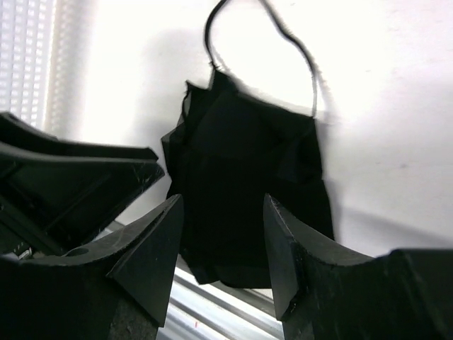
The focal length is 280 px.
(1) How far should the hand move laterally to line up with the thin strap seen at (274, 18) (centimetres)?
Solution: 3.6 centimetres to the right.
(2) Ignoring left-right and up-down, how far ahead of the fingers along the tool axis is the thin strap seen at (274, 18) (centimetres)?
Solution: ~14.4 centimetres.
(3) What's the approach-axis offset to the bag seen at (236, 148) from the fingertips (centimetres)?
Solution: ~6.6 centimetres.
